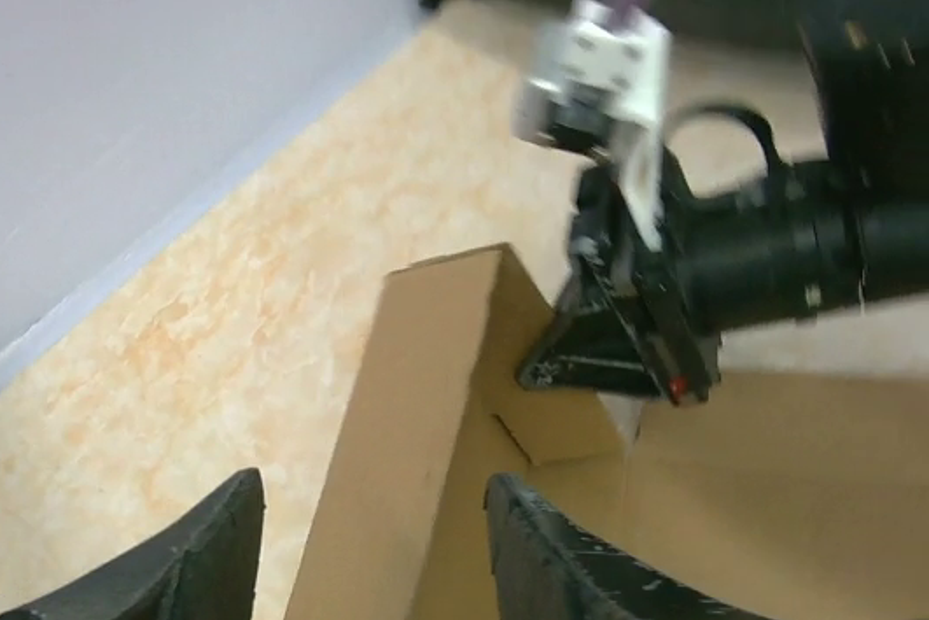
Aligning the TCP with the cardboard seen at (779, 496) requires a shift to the right.
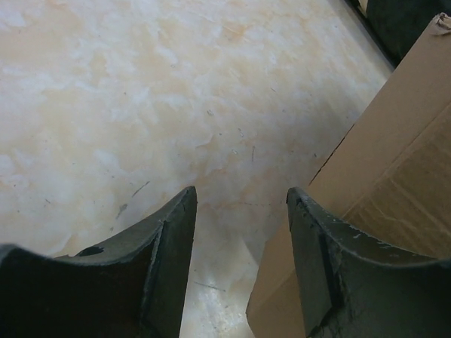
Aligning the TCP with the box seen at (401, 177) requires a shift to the right.
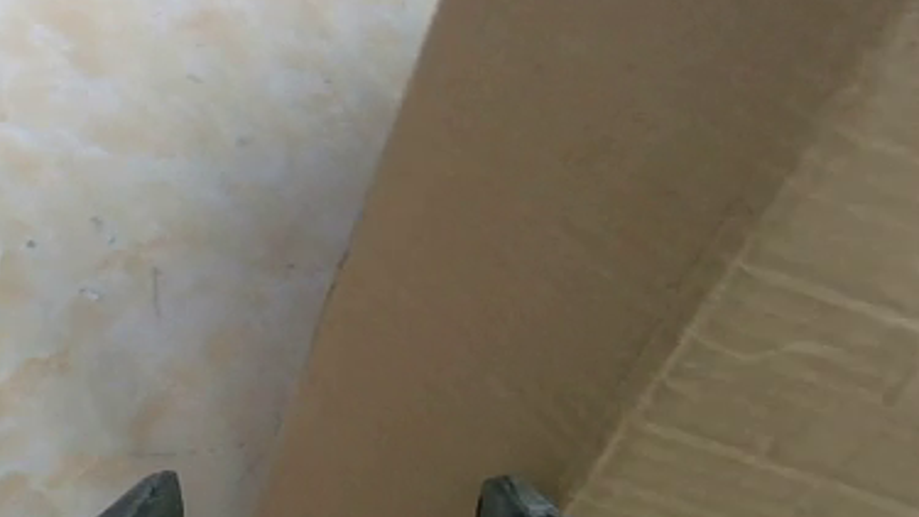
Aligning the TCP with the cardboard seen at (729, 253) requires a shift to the right.
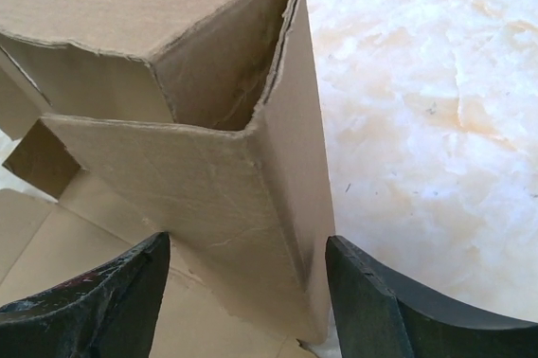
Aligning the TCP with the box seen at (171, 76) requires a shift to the left.
